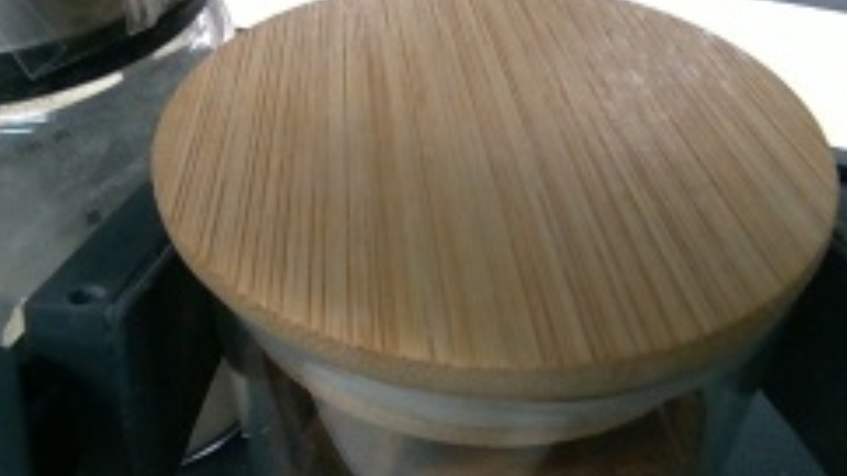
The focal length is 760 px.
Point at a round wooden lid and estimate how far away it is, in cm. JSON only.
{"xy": [498, 183], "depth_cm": 6.2}
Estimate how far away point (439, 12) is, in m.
0.086
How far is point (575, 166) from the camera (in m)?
0.064
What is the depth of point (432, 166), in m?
0.064
